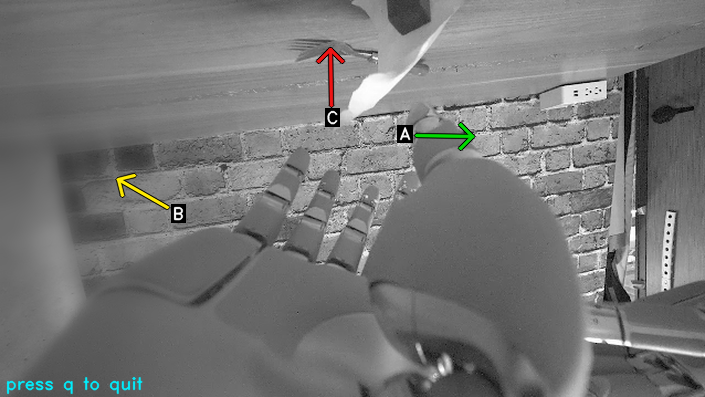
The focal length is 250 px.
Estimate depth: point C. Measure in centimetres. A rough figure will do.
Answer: 28 centimetres
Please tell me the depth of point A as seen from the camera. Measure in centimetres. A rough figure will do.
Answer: 70 centimetres
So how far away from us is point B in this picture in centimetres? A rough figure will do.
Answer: 59 centimetres
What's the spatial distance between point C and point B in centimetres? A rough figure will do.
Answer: 62 centimetres
